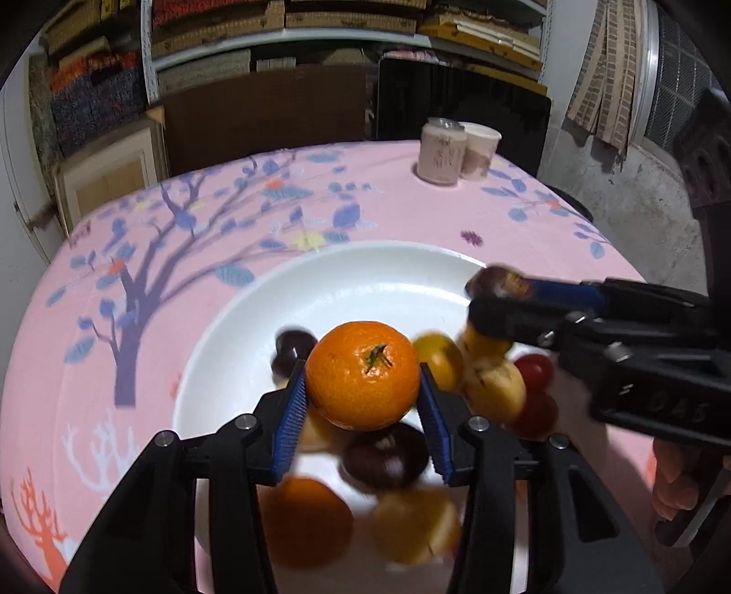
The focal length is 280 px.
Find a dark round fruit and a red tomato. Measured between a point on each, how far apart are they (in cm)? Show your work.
Dark round fruit: pixel (295, 345), depth ≈ 15.1 cm
Red tomato: pixel (537, 368), depth ≈ 14.7 cm
Gap across the image ≈ 14.7 cm
Depth gap = 15.1 - 14.7 = 0.4 cm
Total distance = √(gap across the image² + depth gap²) = √(14.7² + 0.4²) = 14.7 cm
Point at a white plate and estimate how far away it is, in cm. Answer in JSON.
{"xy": [410, 287], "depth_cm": 21.1}
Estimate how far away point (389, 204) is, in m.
0.32
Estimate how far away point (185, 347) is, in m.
0.18
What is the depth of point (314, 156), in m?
0.41
